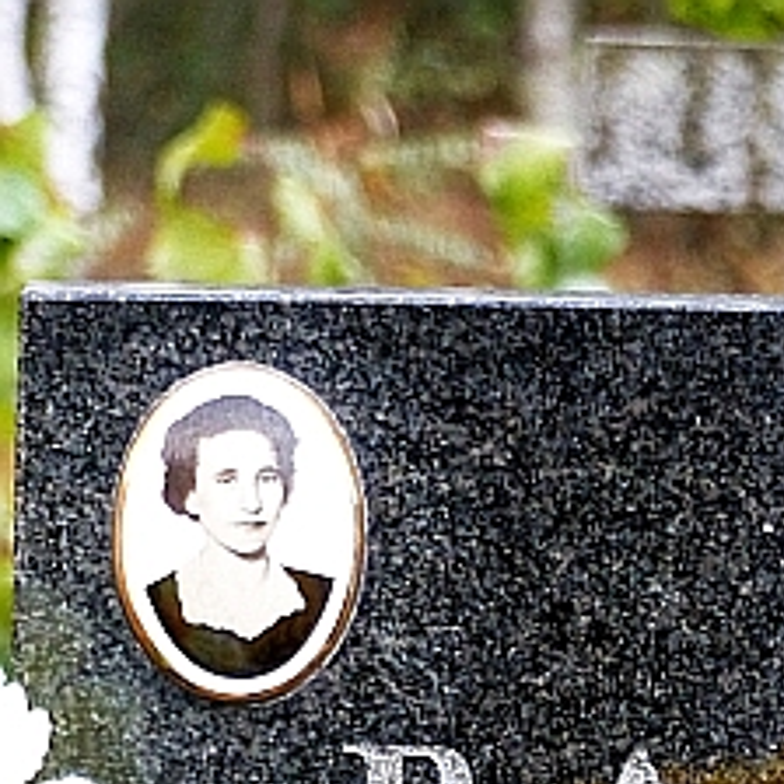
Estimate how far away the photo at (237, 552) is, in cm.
439.0
